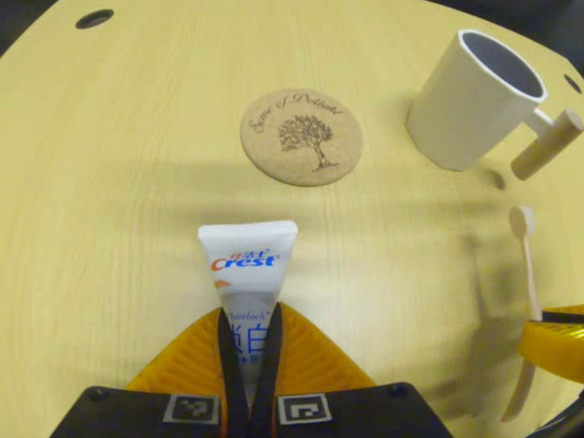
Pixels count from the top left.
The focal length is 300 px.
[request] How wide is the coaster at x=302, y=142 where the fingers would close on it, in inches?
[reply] 3.8 in
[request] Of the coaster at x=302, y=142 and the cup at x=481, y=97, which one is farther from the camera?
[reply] The coaster
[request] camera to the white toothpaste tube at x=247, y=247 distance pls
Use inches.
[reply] 6.3 in
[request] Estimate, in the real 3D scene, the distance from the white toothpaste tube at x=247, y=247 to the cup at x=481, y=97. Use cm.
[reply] 18.3 cm
